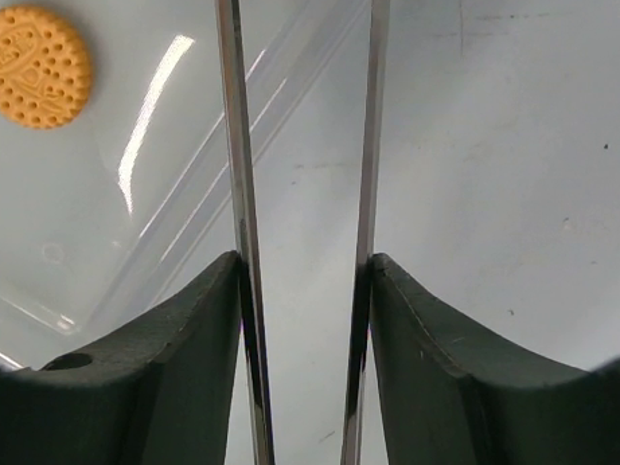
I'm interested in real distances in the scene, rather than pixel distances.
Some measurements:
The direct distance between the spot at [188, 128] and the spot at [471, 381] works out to 18.5 centimeters.
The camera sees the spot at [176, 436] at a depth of 7.7 centimeters.
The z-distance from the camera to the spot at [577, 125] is 21.4 centimeters.
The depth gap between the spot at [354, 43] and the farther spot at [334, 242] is 3.9 centimeters.
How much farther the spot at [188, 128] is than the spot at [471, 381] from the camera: 15.9 centimeters.
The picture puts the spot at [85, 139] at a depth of 22.6 centimeters.
